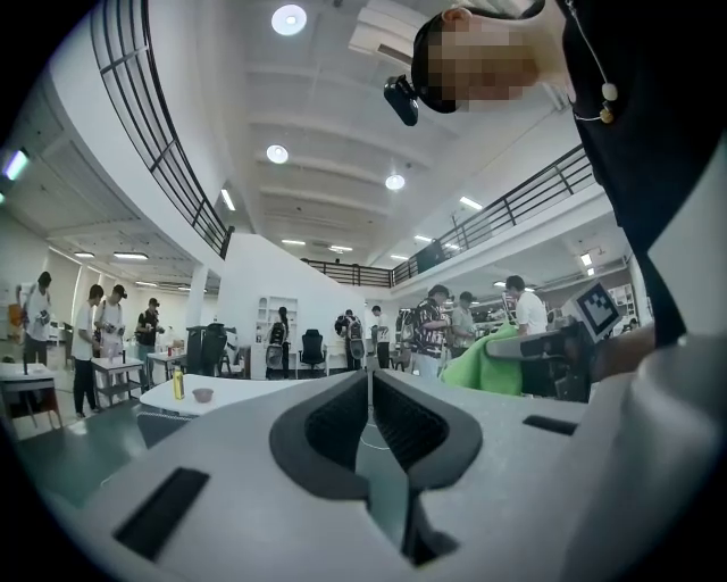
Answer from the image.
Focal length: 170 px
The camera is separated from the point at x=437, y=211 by 564.9cm.
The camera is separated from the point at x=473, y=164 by 376.7cm.
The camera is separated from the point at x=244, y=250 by 372.0cm.
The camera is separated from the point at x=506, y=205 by 263.9cm.
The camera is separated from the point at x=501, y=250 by 276.3cm.
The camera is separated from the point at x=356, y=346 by 358.7cm.
